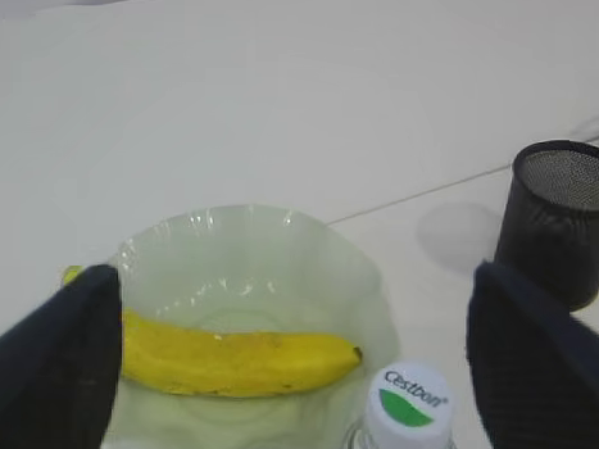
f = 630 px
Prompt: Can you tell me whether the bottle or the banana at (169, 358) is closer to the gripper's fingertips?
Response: the bottle

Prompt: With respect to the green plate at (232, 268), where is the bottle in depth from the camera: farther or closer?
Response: closer

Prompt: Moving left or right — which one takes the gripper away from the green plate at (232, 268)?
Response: right

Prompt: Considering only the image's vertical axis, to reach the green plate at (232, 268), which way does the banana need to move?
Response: up

